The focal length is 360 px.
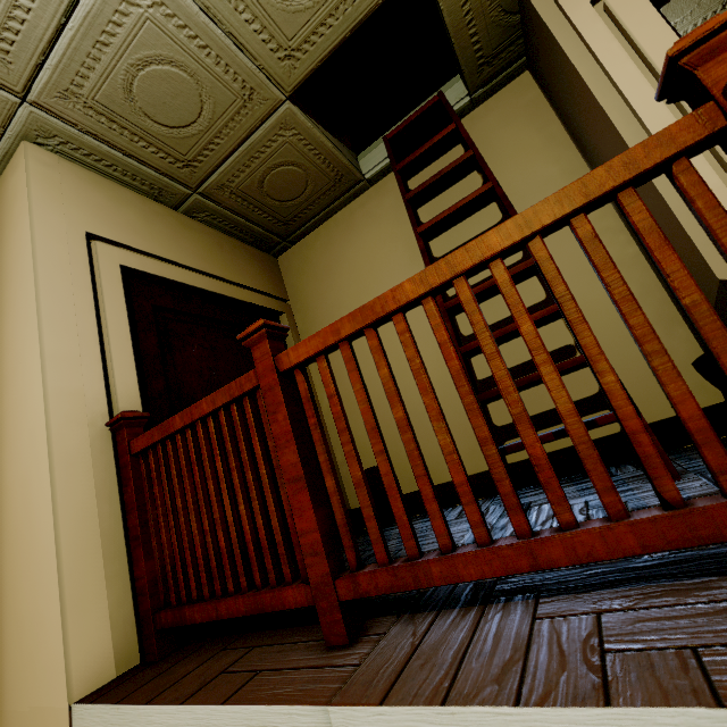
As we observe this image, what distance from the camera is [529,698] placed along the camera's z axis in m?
0.63

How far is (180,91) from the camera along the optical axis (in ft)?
6.95

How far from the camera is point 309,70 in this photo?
7.34 ft

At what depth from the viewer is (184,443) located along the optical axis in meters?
1.61

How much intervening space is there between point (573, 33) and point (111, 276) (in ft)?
9.57

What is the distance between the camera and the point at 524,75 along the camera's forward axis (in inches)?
107

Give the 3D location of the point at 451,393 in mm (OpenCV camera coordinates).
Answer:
(679, 232, 2805)

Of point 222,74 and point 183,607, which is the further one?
point 222,74

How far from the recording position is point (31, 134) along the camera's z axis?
6.83ft

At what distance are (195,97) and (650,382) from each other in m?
3.23

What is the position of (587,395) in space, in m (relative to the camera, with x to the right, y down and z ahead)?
(1.45, 0.21, 2.35)

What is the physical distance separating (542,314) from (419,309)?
118 cm

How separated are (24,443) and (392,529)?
2.19 m

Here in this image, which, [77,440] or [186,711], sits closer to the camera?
[186,711]

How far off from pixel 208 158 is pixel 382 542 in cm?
273

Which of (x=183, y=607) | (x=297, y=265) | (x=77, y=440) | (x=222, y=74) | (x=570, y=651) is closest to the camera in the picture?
(x=570, y=651)

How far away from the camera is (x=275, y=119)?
8.06ft

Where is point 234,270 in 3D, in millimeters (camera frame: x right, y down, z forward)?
(-1131, -812, 3188)

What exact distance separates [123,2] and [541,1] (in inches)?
85.2

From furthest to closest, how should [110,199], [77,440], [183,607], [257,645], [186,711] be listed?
[110,199]
[77,440]
[183,607]
[257,645]
[186,711]

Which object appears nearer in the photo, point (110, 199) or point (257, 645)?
point (257, 645)

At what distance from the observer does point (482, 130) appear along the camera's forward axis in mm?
2854

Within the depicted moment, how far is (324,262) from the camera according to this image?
3.54 m
